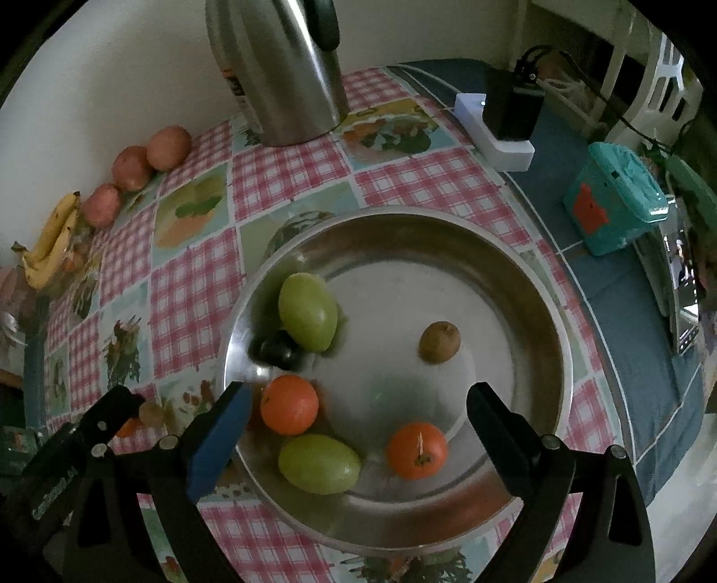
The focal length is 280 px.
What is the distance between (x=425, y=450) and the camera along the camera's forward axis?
13.5 cm

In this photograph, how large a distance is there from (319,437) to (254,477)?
5.3cm

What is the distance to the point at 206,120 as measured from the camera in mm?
313

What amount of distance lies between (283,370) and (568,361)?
19.2 cm

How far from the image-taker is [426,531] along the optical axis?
0.413 feet

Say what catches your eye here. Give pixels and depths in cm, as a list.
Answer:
- small brown fruit [439,341]: 16.0 cm
- dark plum [275,350]: 17.8 cm
- orange tangerine [289,403]: 15.3 cm
- smooth green oval fruit [308,312]: 16.9 cm

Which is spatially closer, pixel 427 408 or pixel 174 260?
pixel 427 408

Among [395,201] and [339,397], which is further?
[395,201]

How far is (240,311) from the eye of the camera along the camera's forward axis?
0.586ft

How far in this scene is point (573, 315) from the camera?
0.17 m

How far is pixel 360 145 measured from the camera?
252 mm

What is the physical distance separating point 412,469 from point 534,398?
93 mm

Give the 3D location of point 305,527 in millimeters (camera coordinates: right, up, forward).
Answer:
(-32, -134, 127)

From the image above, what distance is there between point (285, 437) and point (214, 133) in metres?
0.42

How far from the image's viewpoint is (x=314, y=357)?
0.633 feet

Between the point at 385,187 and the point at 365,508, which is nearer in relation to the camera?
the point at 365,508

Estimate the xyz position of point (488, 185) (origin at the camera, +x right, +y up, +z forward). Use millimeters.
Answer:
(122, 114, 217)

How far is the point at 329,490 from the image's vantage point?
137mm
